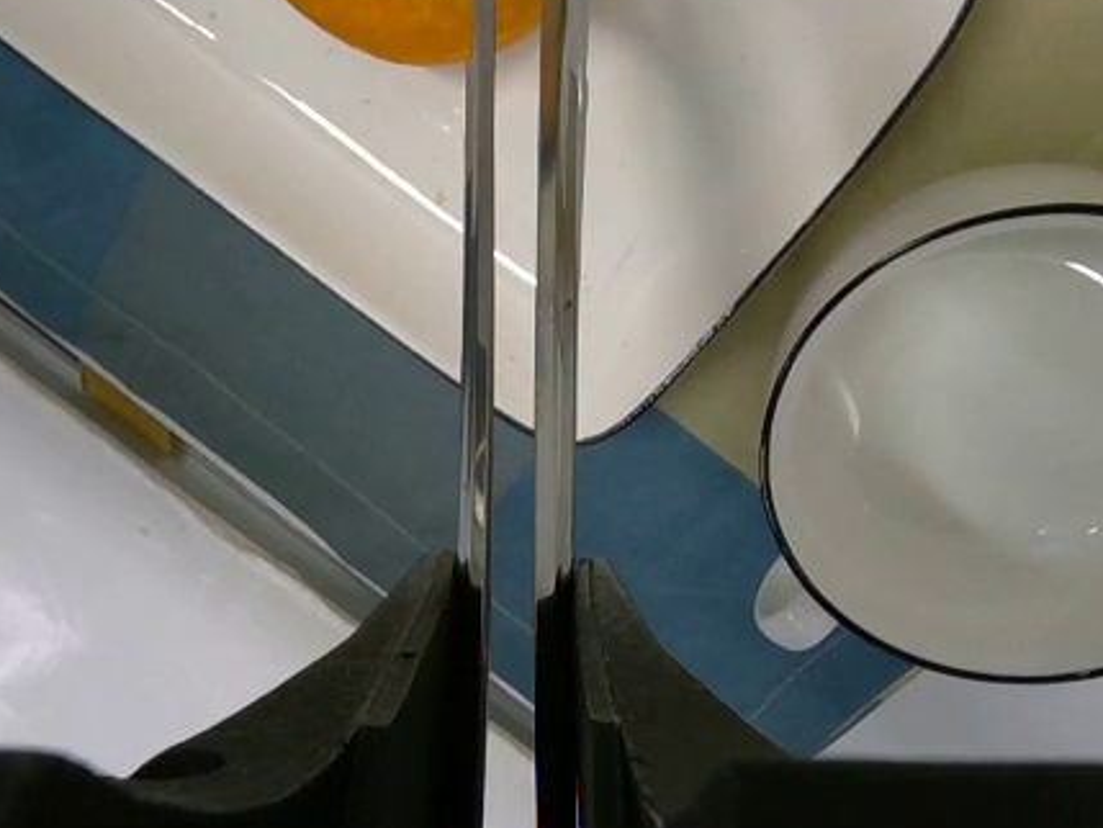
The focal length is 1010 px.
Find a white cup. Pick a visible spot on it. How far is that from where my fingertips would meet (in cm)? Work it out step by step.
Where the fingertips would meet: at (517, 578), depth ≈ 14.9 cm
White cup: at (1052, 428), depth ≈ 23.7 cm
Forward = object depth − fingertip depth = 23.7 − 14.9 = 8.8 cm
Right of the fingertips ≈ 12.3 cm
Down from the fingertips ≈ -2.4 cm
Straight-line distance = √(forward² + right² + down²) = √(8.8² + 12.3² + (-2.4)²) = 15.3 cm
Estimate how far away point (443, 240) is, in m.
0.256
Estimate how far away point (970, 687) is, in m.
0.285
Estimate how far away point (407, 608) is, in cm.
11.9
